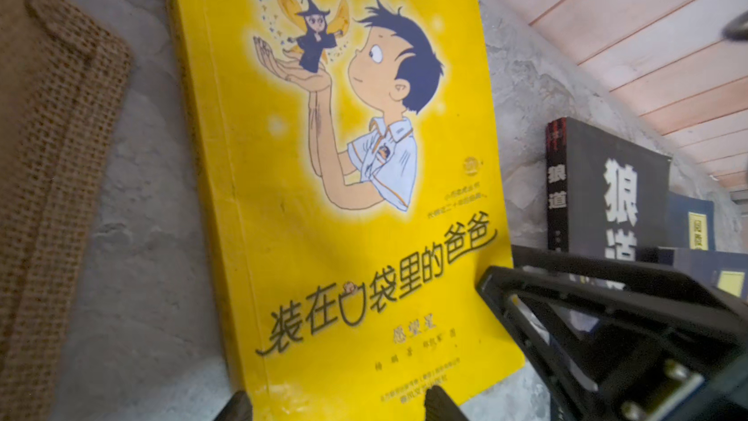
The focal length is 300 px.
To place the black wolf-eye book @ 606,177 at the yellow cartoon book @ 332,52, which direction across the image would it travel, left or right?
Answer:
Left
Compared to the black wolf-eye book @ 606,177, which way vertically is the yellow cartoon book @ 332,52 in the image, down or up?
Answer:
Up
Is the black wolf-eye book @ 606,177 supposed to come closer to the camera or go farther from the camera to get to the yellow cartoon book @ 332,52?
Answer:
Closer
